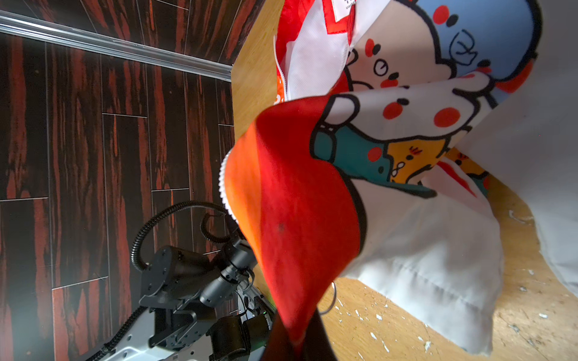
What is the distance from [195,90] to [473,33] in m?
0.83

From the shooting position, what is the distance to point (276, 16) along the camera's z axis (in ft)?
1.46

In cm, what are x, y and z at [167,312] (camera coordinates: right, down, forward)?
(-18.8, 18.5, 29.7)

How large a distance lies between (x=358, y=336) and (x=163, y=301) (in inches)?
10.41

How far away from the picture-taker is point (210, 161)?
77.5 centimetres

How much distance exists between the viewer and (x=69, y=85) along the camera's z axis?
0.58 meters

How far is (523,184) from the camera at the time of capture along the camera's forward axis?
0.428ft

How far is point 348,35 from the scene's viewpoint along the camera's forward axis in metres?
0.25

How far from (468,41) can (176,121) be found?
0.81 meters

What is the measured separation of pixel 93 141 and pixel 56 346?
0.52 meters

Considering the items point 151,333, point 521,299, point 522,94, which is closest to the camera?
point 522,94

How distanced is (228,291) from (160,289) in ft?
0.29

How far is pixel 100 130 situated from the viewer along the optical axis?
24.06 inches

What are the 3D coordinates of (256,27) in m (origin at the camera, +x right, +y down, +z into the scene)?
(-0.102, -0.379, 0.540)

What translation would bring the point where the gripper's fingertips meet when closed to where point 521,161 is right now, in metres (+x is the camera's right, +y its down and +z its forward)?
(0.148, -0.061, 0.036)

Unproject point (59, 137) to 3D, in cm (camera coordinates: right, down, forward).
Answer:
(-65.8, -10.8, 56.4)

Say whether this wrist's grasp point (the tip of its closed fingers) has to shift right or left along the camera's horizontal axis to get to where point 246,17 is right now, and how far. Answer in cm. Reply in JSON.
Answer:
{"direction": "left", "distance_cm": 13.5}

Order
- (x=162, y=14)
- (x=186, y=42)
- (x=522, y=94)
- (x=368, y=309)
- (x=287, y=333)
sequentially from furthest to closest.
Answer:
(x=186, y=42)
(x=162, y=14)
(x=368, y=309)
(x=522, y=94)
(x=287, y=333)

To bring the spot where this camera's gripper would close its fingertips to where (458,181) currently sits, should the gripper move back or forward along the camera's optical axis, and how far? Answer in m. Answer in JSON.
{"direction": "forward", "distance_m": 0.053}

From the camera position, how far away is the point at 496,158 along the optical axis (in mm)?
140

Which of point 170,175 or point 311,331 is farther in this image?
point 170,175

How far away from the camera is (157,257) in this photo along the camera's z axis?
27.5cm

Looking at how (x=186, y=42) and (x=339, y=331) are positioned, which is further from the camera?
(x=186, y=42)

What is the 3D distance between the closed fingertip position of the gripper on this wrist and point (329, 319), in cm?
30.0

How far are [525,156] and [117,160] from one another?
0.86 metres

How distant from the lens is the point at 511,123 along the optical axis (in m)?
0.13

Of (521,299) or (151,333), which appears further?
(151,333)
